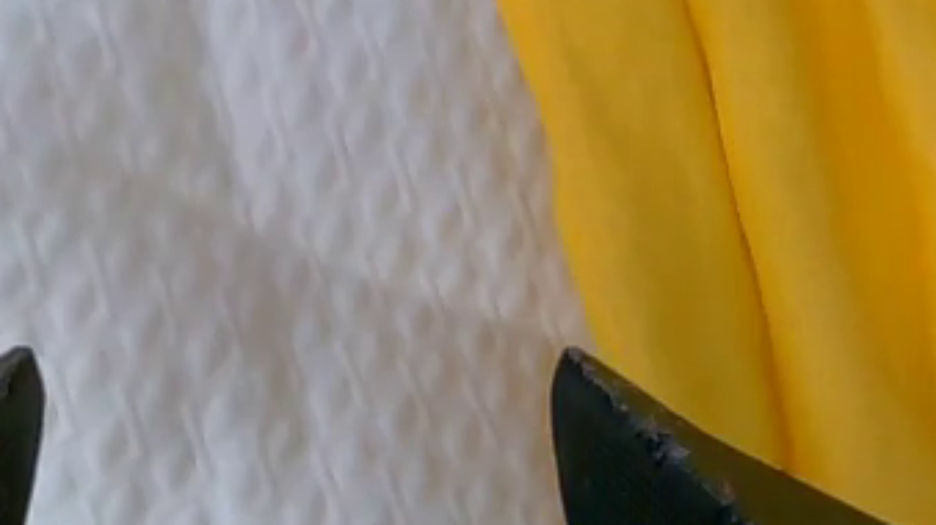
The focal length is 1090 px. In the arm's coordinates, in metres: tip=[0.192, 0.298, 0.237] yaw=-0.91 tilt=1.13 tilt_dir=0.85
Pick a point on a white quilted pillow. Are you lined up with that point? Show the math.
White quilted pillow: pixel (189, 131)
Spot straight below the gripper: (491, 404)
Gap right in the picture: about -0.065 m
Gap up in the picture: about 0.066 m
Picture right, in the arm's axes = (cos(yaw), sin(yaw)) = (cos(-0.91), sin(-0.91)) = (0.614, -0.790)
Picture up, in the arm's axes = (-sin(yaw), cos(yaw)) = (0.790, 0.614)
Move = gap right * picture right + gap up * picture up = -0.065 * (0.614, -0.790) + 0.066 * (0.790, 0.614) = (0.012, 0.092) m
New position = tip + move = (0.192, 0.298) + (0.012, 0.092) = (0.204, 0.390) m
Length of the move = sqrt(0.012^2 + 0.092^2) = 0.093 m
Lined up (within 0.02 m)? 0.093 >= 0.02, so no
